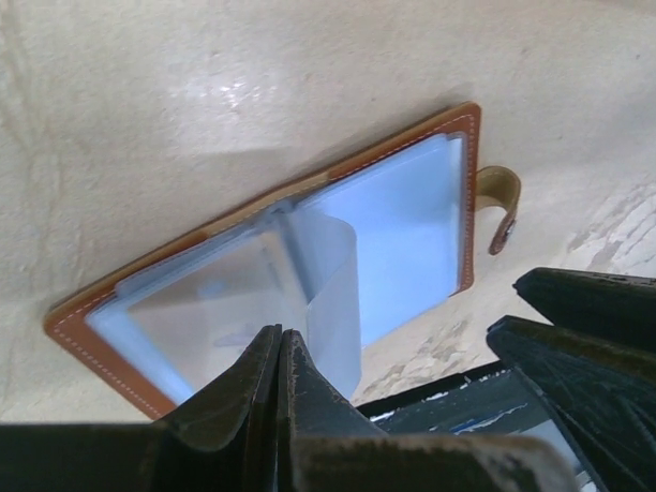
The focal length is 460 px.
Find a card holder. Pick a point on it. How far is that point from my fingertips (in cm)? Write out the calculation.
Where the fingertips would meet: pixel (281, 337), depth ≈ 14.8 cm
Card holder: pixel (338, 256), depth ≈ 15.9 cm
Forward = object depth - fingertip depth = 15.9 - 14.8 = 1.1 cm
Right of the fingertips ≈ 1.9 cm
Down from the fingertips ≈ -2.6 cm
Straight-line distance = √(forward² + right² + down²) = √(1.1² + 1.9² + (-2.6)²) = 3.4 cm
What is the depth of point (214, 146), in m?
0.13
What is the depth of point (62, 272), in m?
0.14
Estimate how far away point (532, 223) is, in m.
0.23
